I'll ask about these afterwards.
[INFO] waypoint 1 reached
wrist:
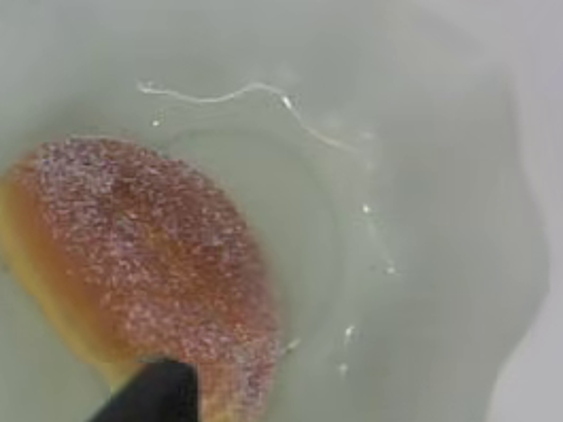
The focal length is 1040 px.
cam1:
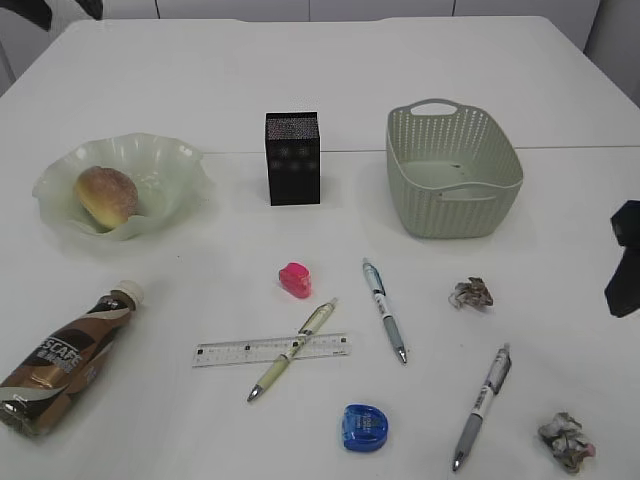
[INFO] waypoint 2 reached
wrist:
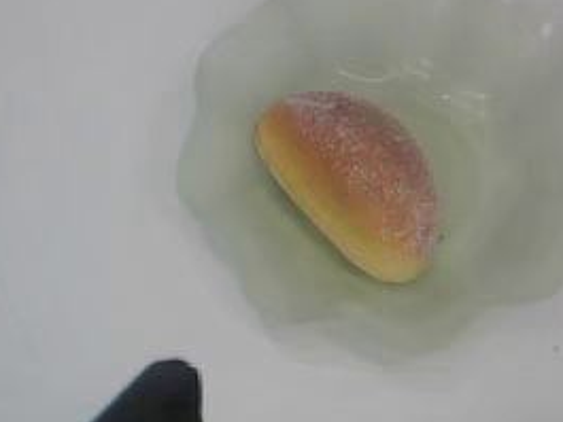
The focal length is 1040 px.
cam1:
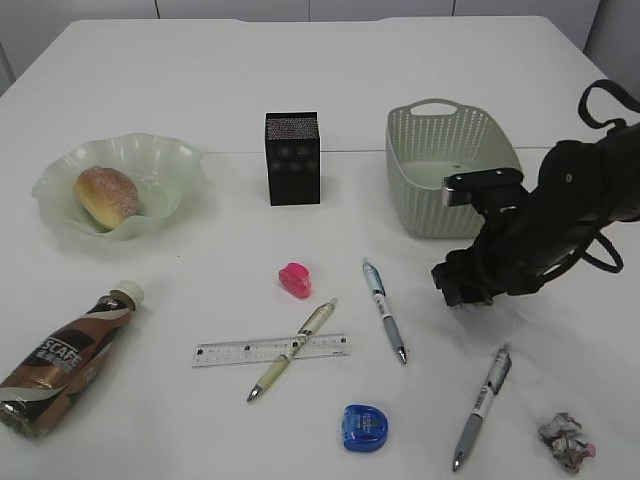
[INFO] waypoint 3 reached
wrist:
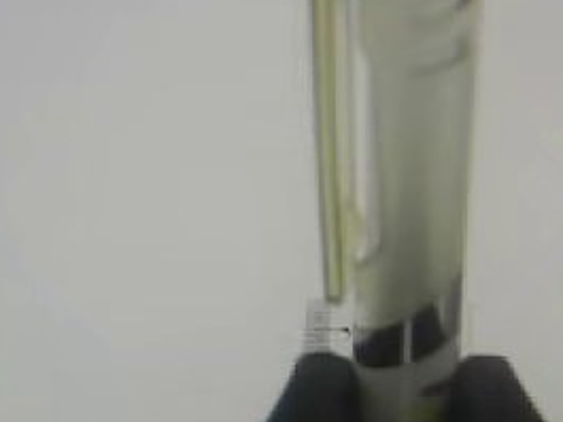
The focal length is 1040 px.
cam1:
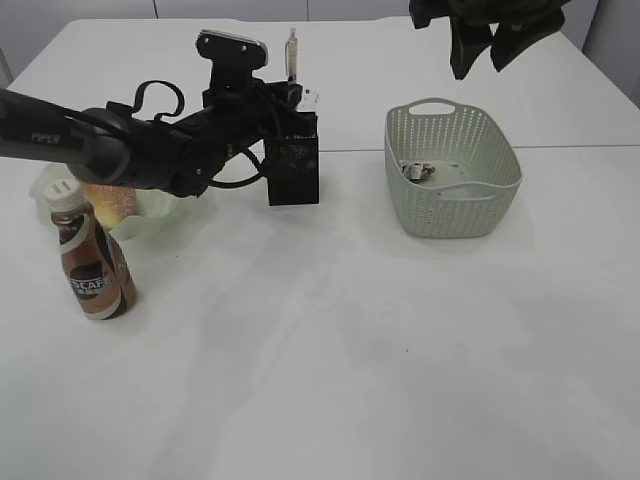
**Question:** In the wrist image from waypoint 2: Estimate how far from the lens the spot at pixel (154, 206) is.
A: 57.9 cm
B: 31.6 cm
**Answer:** A

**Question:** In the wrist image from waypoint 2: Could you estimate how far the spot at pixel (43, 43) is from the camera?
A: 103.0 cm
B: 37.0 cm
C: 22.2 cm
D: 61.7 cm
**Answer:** D

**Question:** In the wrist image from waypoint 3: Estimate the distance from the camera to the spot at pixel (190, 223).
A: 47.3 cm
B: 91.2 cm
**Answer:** A

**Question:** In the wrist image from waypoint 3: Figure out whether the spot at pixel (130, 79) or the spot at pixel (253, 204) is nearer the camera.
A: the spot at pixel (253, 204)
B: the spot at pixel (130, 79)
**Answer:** A

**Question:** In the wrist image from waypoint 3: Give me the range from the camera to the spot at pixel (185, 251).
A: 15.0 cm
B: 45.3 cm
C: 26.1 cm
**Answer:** B

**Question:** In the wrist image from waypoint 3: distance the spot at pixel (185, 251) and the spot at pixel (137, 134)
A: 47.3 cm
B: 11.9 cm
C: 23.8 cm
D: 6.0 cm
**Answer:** B

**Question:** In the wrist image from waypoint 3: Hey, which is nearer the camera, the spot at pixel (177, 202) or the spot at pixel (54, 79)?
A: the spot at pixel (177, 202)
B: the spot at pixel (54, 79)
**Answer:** A

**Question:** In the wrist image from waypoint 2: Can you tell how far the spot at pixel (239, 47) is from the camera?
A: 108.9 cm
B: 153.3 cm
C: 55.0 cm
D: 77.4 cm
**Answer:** C

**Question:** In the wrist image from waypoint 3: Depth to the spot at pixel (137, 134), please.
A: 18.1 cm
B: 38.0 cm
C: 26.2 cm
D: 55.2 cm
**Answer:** D

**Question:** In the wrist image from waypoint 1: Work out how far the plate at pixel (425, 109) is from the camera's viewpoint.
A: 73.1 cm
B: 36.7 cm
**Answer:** B

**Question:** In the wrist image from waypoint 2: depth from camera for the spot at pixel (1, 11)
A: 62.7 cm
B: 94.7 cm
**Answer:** A

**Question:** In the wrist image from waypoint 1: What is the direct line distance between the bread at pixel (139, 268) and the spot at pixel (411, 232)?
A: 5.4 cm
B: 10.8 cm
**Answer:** B

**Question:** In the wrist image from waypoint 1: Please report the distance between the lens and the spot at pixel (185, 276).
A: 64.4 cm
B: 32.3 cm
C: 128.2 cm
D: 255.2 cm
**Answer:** B

